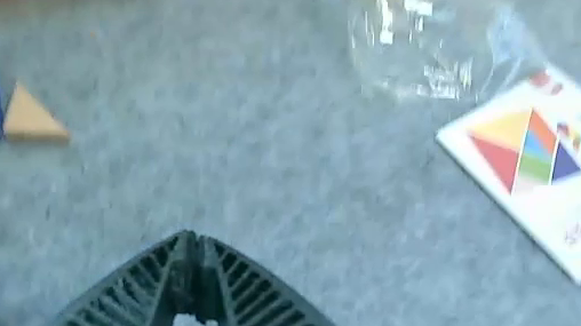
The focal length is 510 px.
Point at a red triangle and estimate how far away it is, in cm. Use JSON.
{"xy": [501, 159], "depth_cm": 28.1}
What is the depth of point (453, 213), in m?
0.263
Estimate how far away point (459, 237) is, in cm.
25.6
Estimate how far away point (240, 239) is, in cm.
25.0
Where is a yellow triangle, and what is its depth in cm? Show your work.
Location: (29, 120)
Endpoints: (16, 139), (44, 109)
Apparent span = √((44 − 16)² + (139 − 109)²) = 41 px
True span ≈ 2.1 cm
Depth = focal length × true span / apparent span = 510 × 2.1 / 41 = 26.1 cm
